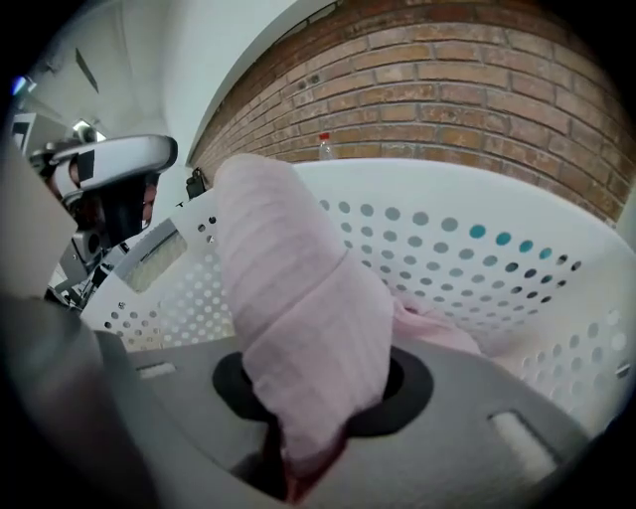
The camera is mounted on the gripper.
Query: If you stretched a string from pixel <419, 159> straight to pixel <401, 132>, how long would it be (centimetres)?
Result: 9.7 centimetres.
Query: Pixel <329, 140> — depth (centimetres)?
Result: 42.1 centimetres.
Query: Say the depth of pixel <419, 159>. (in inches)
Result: 14.4 inches.
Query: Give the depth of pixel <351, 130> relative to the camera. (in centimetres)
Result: 44.0 centimetres.
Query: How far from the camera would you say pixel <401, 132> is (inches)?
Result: 13.7 inches.
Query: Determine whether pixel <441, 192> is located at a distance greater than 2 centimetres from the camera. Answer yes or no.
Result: Yes.
